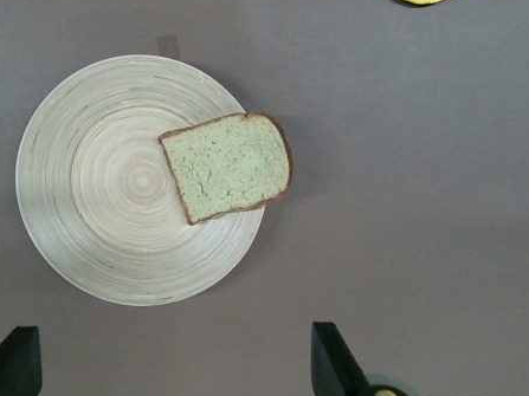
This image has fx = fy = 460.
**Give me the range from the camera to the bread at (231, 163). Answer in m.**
Depth: 0.521 metres.

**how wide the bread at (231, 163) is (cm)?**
14.1 centimetres

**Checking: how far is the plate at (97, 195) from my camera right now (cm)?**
57.7 centimetres or so.

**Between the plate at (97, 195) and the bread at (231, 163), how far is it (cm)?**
About 17.9 centimetres apart.

